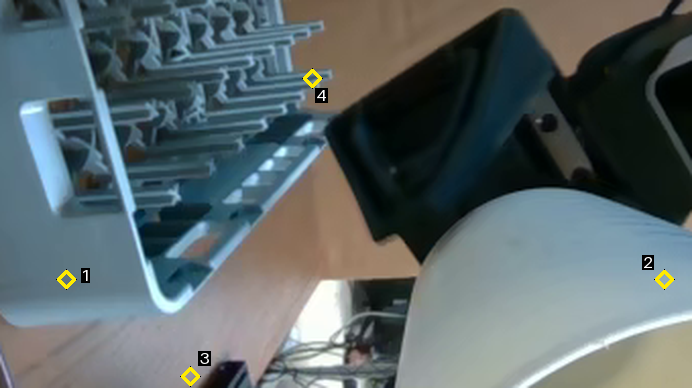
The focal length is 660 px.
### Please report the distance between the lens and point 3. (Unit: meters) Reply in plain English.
The z-distance from the camera to point 3 is 0.58 meters.

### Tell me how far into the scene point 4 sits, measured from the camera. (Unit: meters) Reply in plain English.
The picture puts point 4 at a depth of 0.73 meters.

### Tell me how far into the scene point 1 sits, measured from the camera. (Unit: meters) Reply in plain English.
Looking through the camera, point 1 is about 0.37 meters away.

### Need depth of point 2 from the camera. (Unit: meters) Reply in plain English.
The z-distance from the camera to point 2 is 0.08 meters.

